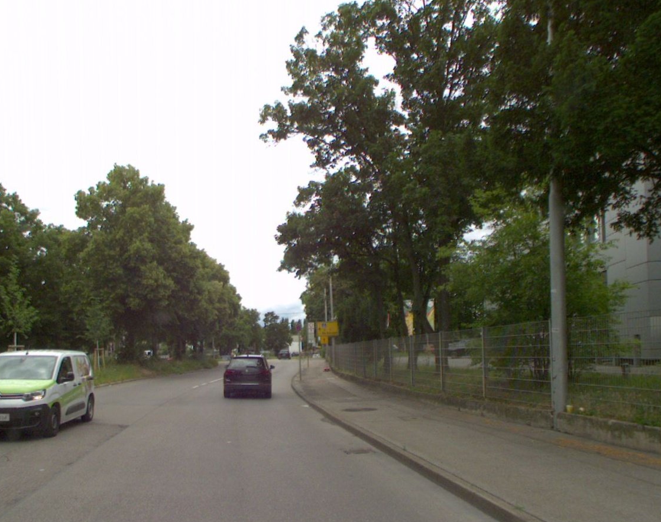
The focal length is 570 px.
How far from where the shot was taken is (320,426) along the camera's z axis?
1234cm

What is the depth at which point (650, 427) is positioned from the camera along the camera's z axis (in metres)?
7.66

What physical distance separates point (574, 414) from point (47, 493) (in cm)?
757

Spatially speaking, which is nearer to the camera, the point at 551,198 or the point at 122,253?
the point at 551,198

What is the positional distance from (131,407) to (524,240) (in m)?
11.4

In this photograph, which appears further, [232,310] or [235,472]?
[232,310]

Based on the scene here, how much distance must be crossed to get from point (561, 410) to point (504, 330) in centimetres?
249

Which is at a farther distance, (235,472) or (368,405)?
(368,405)

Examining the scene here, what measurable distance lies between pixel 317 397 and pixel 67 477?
13250 millimetres

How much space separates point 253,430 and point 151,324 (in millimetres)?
39050

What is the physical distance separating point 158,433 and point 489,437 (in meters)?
6.12

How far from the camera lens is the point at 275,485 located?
21.3 ft

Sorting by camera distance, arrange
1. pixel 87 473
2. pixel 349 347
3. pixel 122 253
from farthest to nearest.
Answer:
pixel 122 253, pixel 349 347, pixel 87 473

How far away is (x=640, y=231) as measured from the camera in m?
12.8

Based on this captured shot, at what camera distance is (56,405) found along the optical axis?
10392 mm

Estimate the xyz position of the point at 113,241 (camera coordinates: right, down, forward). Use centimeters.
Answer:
(-1516, -147, 3855)

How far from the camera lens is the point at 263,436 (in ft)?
34.9

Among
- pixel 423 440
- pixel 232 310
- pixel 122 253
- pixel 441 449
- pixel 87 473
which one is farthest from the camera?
pixel 232 310

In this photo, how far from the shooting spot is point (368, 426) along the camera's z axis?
11.2m

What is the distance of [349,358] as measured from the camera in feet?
98.0

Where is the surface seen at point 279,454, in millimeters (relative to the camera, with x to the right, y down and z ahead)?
(-790, 2923, 8499)

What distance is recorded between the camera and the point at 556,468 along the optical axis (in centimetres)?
687

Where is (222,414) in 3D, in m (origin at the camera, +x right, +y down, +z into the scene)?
(-2.88, 3.96, 14.51)
